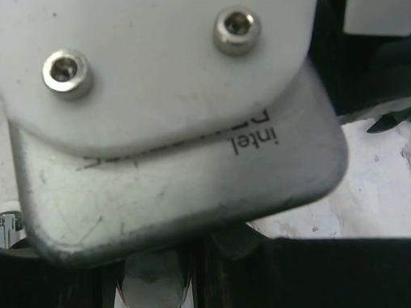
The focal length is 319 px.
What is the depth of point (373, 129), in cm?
23.4
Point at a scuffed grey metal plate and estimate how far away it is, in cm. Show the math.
Location: (176, 197)
Edge pixels: (21, 200), (342, 133)
Size in pixels = √((342 − 21)² + (200 − 133)²) = 328 px
Physical size ≈ 4.2 cm
Depth = focal length × physical size / size in pixels = 319 × 4.2 / 328 = 4.1 cm
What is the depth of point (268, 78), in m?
0.04
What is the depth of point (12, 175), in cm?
24.4
